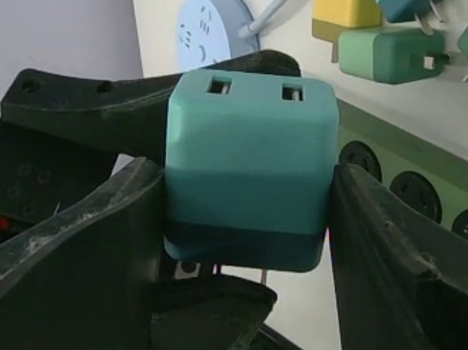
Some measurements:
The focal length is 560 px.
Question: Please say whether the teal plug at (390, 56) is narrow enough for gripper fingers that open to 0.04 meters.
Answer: Yep

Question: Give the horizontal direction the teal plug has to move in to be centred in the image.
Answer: Left

